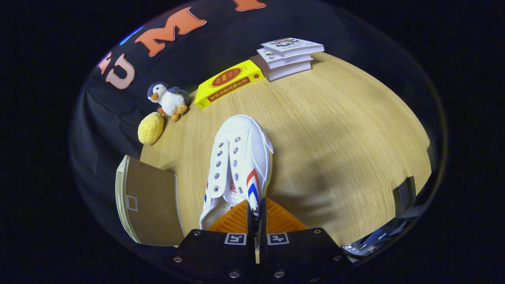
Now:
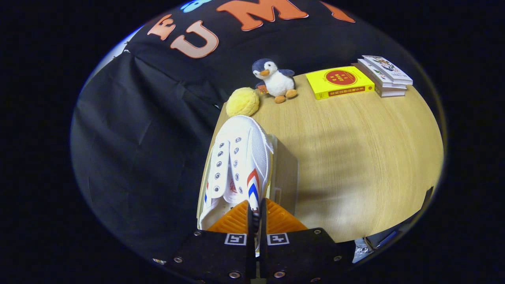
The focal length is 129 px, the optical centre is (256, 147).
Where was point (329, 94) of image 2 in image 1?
[209, 99]
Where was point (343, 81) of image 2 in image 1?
[225, 80]
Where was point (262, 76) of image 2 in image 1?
[155, 100]
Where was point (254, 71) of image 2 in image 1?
[148, 97]
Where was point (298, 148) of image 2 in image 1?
[177, 163]
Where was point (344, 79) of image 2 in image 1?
[227, 77]
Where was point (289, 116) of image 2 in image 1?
[177, 133]
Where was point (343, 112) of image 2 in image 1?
[219, 114]
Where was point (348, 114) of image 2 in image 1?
[224, 114]
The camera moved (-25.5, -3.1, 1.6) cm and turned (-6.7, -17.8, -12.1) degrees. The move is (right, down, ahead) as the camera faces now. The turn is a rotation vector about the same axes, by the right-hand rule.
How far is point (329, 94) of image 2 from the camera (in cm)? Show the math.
Match in image 1: (209, 99)
Lens distortion: too large to triangulate
Depth by eye ≈ 38.1 cm
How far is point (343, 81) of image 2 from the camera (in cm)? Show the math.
Match in image 1: (225, 80)
Lens distortion: too large to triangulate
Depth by eye ≈ 34.4 cm
